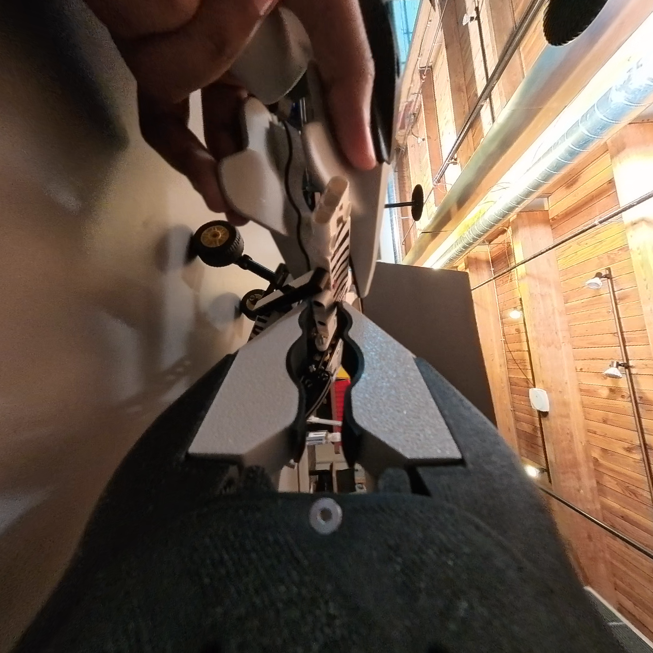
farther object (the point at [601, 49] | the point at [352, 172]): point at [601, 49]
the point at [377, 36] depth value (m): 0.111
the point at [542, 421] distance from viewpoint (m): 3.147
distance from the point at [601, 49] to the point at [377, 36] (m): 3.167
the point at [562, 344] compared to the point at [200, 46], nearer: point at [200, 46]
